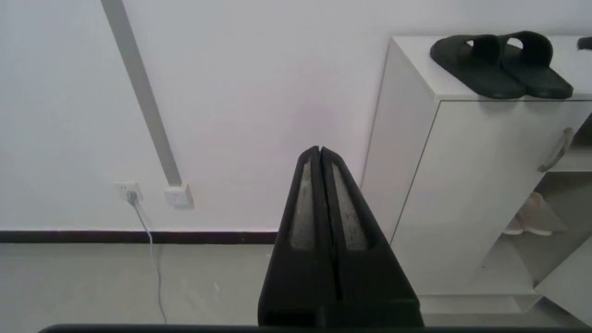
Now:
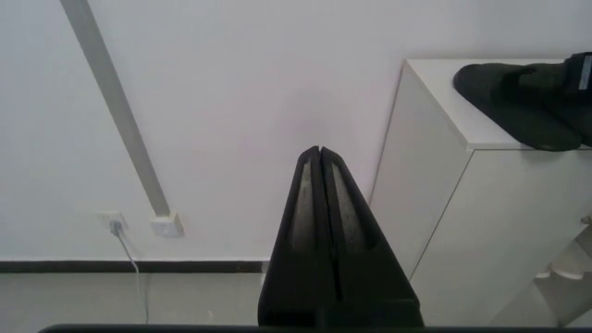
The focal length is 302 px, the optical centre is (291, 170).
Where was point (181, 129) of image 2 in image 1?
[194, 102]
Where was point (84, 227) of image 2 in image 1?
[103, 197]
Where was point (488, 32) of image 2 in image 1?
[463, 13]
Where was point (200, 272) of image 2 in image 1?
[208, 243]
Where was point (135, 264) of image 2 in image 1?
[150, 234]
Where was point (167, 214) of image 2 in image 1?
[179, 184]
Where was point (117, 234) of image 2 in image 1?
[133, 204]
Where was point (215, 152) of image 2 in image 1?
[223, 123]
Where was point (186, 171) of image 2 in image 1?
[197, 142]
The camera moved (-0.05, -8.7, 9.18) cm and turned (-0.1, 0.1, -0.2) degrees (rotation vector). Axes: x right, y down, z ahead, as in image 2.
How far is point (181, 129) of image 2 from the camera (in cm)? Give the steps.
Match in image 1: (194, 102)
Lens distortion: small
Without the rotation = (194, 102) rotated by (0.1, -0.1, 0.2) degrees = (194, 101)
Disparity in y = 101 - 129 = -28 px
Pixels from centre = 101 - 170 = -69 px
Depth = (focal length * move down - pixels from centre * move ahead) / disparity = (302 * (-8.7) - (-69) * 9.18) / (-28) = (-2627.4 - (-633.42)) / (-28) = -1993.98 / (-28) = 71.2 cm
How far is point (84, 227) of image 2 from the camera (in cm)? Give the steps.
Match in image 1: (103, 197)
Lens distortion: small
Without the rotation = (103, 197) rotated by (0.1, -0.1, 0.2) degrees = (102, 196)
Disparity in y = 196 - 227 = -31 px
Pixels from centre = 196 - 170 = 26 px
Depth = (focal length * move down - pixels from centre * move ahead) / disparity = (302 * (-8.7) - 26 * 9.18) / (-31) = (-2627.4 - 238.68) / (-31) = -2866.08 / (-31) = 92.5 cm
